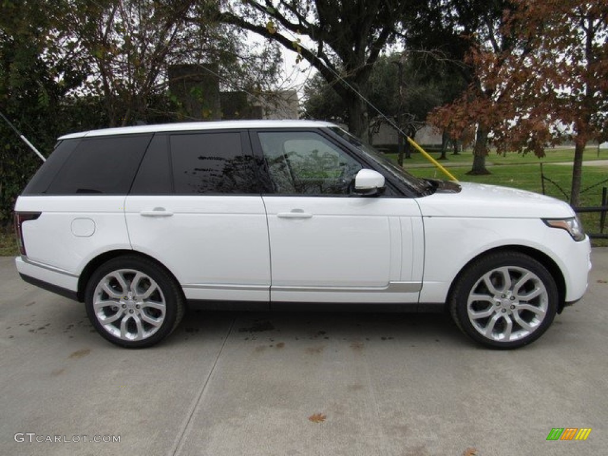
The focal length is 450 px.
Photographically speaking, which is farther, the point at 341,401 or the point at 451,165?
the point at 451,165

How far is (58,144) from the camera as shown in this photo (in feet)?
12.7

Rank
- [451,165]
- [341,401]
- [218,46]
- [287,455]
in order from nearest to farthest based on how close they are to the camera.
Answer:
[287,455]
[341,401]
[218,46]
[451,165]

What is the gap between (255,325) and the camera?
4.13m

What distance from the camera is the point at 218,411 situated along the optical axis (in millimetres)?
2824

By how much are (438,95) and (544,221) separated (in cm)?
3795

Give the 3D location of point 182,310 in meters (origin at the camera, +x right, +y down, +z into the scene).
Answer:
(-0.99, 0.67, 3.69)

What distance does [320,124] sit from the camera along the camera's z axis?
3537 mm

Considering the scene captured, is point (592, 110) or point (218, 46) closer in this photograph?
point (592, 110)

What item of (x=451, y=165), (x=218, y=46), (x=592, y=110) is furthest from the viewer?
(x=451, y=165)

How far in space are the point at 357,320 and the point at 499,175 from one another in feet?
56.7

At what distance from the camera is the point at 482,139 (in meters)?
7.01

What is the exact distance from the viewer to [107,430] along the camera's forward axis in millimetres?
2670

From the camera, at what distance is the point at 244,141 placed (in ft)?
11.7

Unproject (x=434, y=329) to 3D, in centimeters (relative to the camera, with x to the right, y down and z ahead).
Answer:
(114, 89, 394)

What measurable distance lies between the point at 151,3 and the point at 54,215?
4.17m

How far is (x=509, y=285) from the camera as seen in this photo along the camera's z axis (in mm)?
3389

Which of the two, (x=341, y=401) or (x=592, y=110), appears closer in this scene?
(x=341, y=401)

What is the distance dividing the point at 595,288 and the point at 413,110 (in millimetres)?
37915

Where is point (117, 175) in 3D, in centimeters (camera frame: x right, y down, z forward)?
(-149, -42, 363)

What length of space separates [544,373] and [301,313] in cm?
211

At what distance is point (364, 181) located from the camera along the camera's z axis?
123 inches

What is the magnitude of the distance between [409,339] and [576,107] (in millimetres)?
4330
